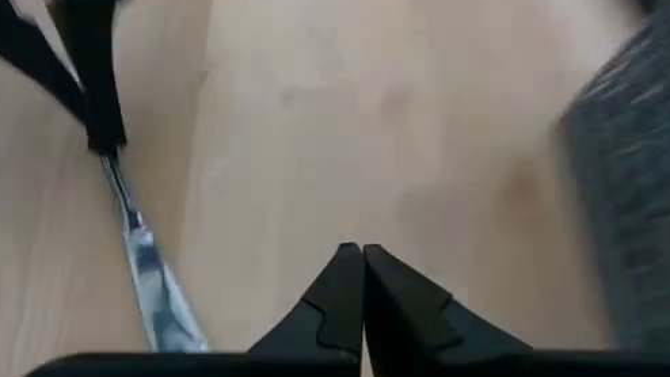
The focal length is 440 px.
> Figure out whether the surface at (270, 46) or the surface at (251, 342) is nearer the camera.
surface at (251, 342)
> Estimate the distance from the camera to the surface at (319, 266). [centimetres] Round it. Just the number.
20
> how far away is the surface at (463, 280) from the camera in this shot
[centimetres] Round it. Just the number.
21
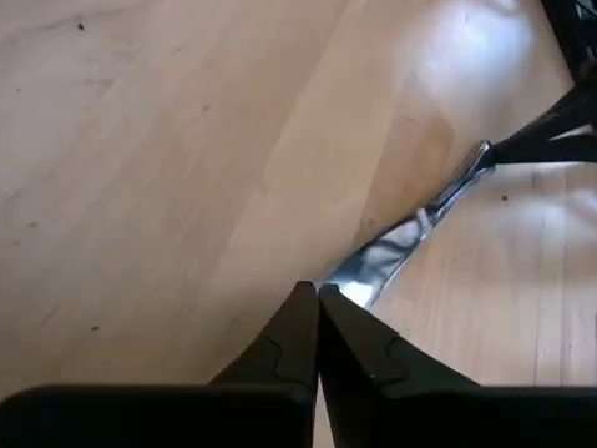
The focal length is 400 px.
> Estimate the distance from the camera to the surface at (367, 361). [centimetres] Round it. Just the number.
7
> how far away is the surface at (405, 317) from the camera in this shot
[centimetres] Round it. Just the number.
18
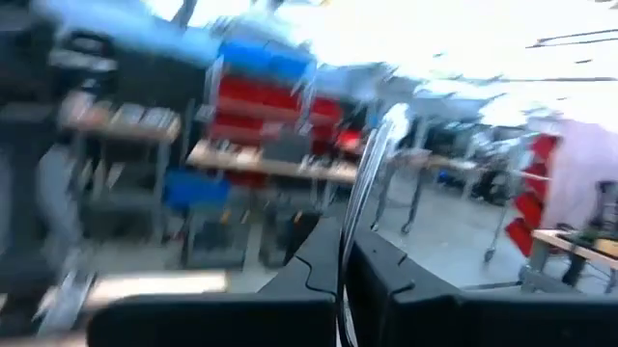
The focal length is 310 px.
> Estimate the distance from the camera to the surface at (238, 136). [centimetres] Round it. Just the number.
353
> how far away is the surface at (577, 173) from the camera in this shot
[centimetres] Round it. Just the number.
291
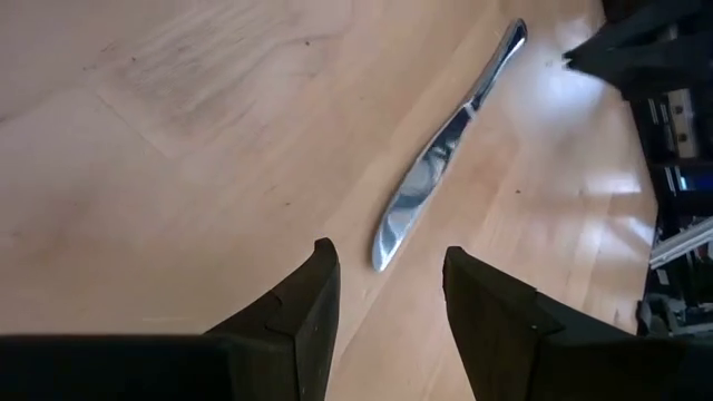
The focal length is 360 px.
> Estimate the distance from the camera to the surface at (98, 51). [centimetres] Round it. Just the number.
10
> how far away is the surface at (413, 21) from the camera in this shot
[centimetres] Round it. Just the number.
19
